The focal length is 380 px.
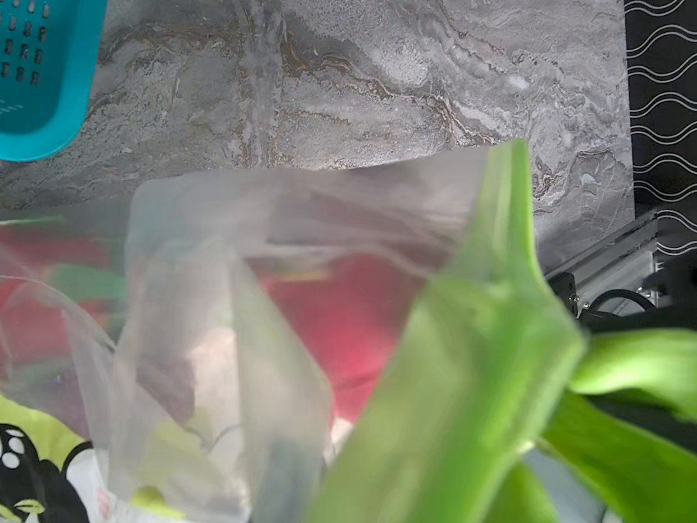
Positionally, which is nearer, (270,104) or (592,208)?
(270,104)

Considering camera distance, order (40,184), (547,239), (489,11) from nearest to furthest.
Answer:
1. (40,184)
2. (489,11)
3. (547,239)

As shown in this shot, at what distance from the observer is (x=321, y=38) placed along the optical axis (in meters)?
0.350

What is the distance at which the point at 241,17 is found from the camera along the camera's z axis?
313mm

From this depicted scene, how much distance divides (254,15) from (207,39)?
0.048 metres

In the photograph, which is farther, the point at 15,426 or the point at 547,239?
the point at 547,239

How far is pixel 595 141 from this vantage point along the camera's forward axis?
56.0cm

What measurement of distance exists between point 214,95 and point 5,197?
17.8 centimetres

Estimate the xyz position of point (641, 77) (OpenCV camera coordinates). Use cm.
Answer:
(41.9, -25.1, 59.5)

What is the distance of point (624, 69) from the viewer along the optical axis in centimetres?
56.2

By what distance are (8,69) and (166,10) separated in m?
0.124

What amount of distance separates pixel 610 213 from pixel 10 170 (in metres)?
0.723

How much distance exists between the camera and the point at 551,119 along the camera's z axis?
51.1cm

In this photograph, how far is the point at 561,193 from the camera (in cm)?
54.3

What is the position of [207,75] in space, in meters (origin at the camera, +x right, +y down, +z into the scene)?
(-0.123, -0.150, 0.307)

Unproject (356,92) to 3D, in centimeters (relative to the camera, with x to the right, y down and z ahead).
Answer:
(0.5, -15.9, 37.6)

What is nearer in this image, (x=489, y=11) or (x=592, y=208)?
(x=489, y=11)

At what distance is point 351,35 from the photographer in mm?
363

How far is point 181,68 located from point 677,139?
0.674m

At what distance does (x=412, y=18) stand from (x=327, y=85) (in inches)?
4.64

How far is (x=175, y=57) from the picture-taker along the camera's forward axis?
292 millimetres

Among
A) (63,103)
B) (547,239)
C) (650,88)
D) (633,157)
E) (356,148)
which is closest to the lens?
(63,103)

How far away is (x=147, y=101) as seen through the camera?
288mm
